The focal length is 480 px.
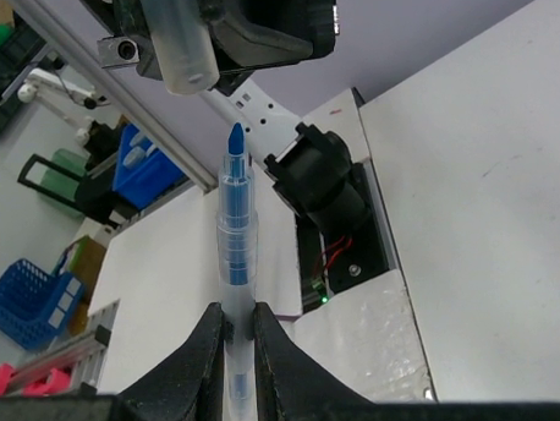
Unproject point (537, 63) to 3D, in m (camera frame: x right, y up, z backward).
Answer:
(0.305, 0.174, -0.601)

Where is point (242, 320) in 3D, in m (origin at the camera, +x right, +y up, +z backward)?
(-0.010, -0.030, -0.131)

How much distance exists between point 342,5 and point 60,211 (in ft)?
8.503

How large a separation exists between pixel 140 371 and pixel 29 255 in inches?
87.38

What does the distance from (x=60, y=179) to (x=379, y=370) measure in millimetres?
2153

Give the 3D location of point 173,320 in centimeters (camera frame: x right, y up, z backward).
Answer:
(-16.3, -16.6, -71.3)

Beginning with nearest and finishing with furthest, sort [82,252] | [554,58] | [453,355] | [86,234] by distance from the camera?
[453,355] → [554,58] → [82,252] → [86,234]

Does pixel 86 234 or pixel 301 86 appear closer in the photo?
pixel 301 86

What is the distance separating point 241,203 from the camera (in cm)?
11.3

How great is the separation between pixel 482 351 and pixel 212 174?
597 mm

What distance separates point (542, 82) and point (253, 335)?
0.568 meters

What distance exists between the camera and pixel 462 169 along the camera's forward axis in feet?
1.851

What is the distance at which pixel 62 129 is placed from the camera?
315.3cm

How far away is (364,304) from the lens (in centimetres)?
51.6

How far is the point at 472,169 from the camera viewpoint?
555 mm

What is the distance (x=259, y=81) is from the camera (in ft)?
2.599

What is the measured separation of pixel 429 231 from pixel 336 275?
11.4 centimetres

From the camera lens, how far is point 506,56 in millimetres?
641

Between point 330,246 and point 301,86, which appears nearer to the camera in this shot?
point 330,246

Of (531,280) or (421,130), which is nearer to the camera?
(531,280)

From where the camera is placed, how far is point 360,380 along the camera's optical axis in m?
0.460

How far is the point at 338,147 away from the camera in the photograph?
52.3 cm

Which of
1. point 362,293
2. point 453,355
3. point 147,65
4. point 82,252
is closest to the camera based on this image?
point 147,65
